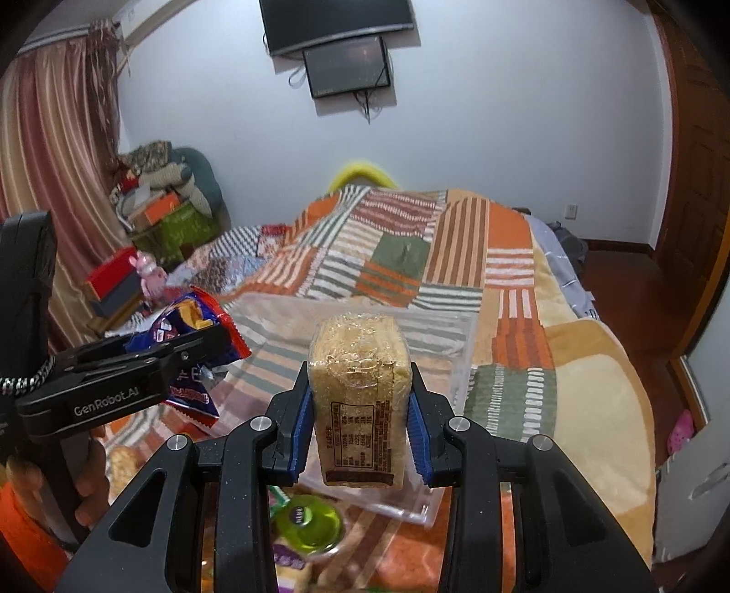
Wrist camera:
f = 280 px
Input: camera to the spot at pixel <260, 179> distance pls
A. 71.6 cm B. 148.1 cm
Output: B
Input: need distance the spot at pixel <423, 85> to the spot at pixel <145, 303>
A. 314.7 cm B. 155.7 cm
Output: B
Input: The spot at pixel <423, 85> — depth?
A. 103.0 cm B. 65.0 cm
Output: A
